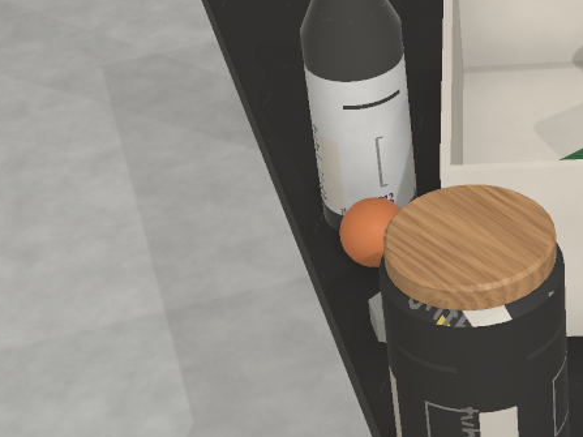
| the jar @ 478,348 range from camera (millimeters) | 739 |
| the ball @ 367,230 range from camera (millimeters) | 960 |
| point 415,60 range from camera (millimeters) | 1176 |
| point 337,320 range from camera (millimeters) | 953 |
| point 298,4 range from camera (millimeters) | 1264 |
